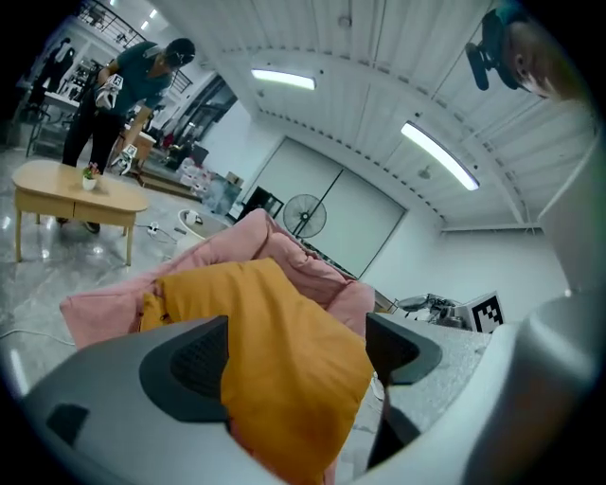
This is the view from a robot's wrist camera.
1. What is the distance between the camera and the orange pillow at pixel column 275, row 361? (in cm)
21.0 cm
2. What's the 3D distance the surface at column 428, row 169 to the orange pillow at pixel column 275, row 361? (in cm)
263.2 cm
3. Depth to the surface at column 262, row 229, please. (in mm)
590 mm
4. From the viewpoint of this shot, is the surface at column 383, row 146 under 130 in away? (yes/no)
Yes
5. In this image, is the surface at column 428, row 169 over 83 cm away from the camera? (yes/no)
Yes
